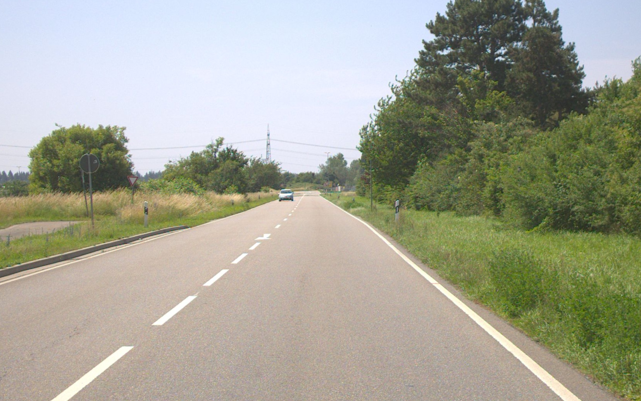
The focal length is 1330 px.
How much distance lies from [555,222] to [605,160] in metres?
3.51

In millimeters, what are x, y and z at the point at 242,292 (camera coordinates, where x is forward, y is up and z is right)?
(19240, -1321, -1123)

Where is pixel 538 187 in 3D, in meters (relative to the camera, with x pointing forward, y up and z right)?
(37.29, 0.35, 6.14)

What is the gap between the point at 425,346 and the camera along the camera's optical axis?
41.2ft

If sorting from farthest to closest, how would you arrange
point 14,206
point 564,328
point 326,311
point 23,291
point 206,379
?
point 14,206, point 23,291, point 326,311, point 564,328, point 206,379

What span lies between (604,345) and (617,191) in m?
20.4

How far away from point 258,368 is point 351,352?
1.29m

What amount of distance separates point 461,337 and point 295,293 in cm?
597

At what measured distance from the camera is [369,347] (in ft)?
41.4

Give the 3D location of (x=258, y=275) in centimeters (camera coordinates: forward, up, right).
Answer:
(2273, -128, -106)

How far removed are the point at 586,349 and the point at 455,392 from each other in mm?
2137

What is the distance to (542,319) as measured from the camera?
14.0 meters

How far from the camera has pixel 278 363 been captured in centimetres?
1145

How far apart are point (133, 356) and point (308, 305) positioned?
17.4ft

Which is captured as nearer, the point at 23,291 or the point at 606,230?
the point at 23,291

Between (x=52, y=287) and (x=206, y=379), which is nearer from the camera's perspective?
(x=206, y=379)

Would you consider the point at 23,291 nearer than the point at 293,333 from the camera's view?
No

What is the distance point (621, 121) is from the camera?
3314 cm

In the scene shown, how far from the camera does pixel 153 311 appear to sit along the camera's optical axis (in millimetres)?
16470

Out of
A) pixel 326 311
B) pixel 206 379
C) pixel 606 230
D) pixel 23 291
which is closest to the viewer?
pixel 206 379

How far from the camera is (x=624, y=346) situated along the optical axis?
10.5 meters

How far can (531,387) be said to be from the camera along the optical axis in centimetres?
996

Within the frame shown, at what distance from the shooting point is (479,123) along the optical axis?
74901 millimetres
